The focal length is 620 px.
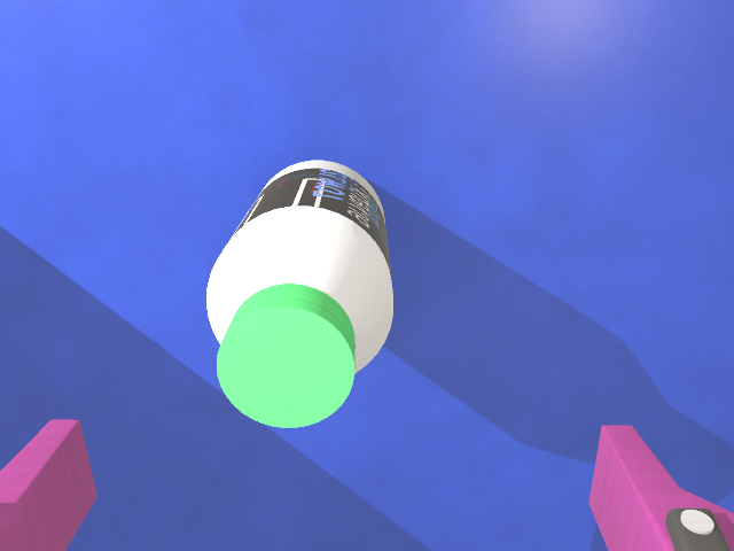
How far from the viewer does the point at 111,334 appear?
0.828ft

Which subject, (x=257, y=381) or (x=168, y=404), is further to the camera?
(x=168, y=404)

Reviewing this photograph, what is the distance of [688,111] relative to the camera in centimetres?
22.1

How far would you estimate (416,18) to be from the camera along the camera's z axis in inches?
8.26

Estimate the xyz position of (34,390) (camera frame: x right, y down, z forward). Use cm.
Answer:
(-14.0, 4.9, 26.2)

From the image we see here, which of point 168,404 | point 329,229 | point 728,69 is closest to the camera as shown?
point 329,229

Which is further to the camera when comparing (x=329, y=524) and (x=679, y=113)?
(x=329, y=524)

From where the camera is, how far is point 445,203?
0.765 ft

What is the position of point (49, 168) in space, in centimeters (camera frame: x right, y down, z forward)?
(-11.6, -3.9, 22.8)

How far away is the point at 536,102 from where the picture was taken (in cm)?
22.0

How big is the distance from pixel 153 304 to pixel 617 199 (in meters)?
0.18

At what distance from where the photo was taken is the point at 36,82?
217 millimetres

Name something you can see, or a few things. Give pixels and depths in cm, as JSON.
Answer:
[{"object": "bottle", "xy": [302, 295], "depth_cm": 13.6}]

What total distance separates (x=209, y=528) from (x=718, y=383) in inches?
9.24

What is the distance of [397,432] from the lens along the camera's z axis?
270 millimetres

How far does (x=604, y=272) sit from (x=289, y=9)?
15.2cm

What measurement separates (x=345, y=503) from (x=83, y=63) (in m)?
0.21

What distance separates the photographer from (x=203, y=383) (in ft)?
0.86
